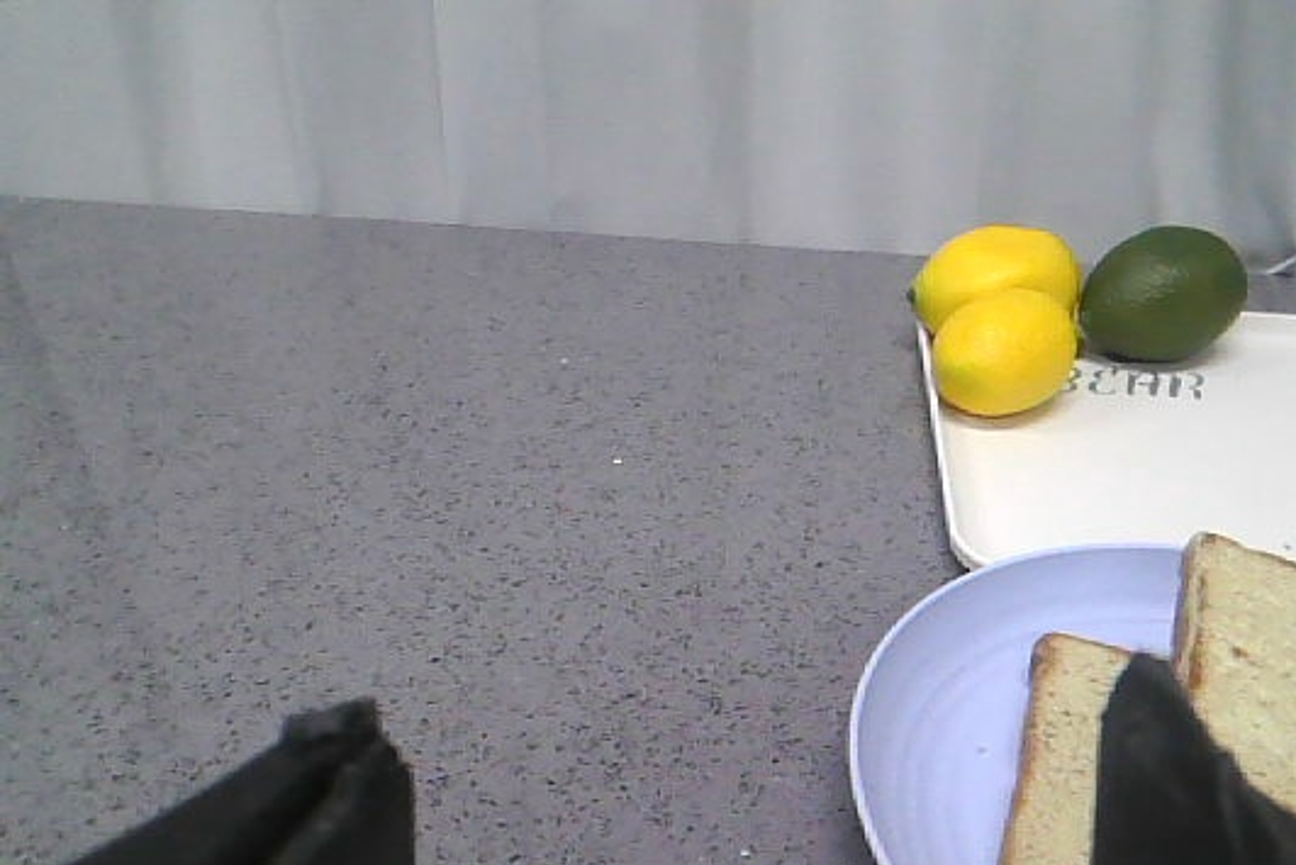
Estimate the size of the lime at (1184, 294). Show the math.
Actual span ≈ 7.8 cm
Edge pixels: (1082, 294), (1246, 294)
Apparent span = 1246 − 1082 = 164 px
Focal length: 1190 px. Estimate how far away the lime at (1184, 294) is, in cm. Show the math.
Depth = focal length × actual span ÷ apparent span = 1190 × 7.8 ÷ 164 = 56.6 cm
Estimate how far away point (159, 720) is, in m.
0.373
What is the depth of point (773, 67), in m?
0.689
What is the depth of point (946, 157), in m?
0.717
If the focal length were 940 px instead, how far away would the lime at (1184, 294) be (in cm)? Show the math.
Depth = focal length × actual span ÷ apparent span = 940 × 7.8 ÷ 164 = 44.7 cm
